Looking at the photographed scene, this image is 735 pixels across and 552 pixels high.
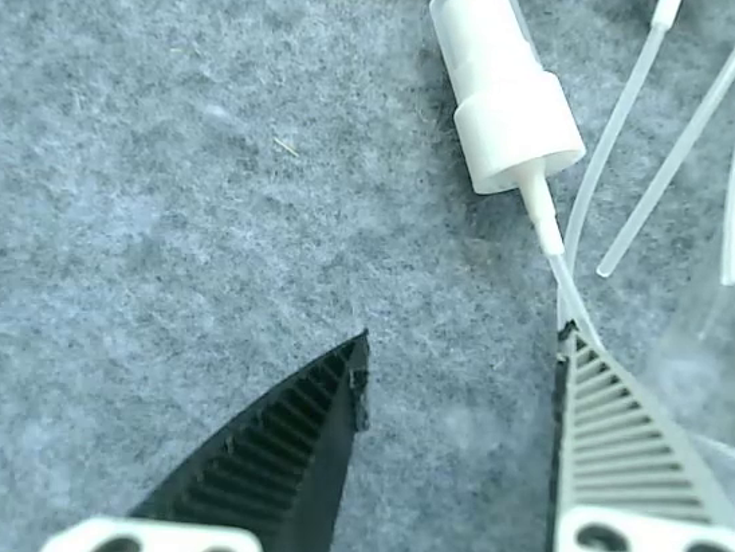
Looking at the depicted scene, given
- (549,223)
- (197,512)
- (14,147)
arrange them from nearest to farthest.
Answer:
(197,512) < (549,223) < (14,147)

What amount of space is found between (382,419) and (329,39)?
0.286 feet

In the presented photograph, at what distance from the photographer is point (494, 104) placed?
4.58 inches

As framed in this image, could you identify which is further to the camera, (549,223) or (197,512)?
(549,223)

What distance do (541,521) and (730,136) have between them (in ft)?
0.31

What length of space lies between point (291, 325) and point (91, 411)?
49 mm

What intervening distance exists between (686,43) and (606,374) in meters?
0.08

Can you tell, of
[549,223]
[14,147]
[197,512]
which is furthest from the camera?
[14,147]

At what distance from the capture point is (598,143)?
13.4cm

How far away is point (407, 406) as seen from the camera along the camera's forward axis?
135 mm

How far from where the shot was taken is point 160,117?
141 mm

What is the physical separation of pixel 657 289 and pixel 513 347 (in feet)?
0.11

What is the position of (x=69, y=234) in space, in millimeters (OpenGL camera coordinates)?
(-68, 10, -142)

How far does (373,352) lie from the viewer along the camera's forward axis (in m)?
0.14

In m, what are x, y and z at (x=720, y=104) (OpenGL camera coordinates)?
(0.079, 0.038, -0.132)

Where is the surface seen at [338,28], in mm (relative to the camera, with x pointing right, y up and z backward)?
(-7, 57, -139)

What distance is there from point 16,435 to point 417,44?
0.415 feet

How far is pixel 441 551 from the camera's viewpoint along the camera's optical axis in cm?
13.4

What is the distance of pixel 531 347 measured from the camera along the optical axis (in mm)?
134

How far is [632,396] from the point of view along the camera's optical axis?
0.350 feet

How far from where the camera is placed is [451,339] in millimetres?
135

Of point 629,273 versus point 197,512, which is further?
point 629,273

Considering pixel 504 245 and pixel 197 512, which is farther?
pixel 504 245
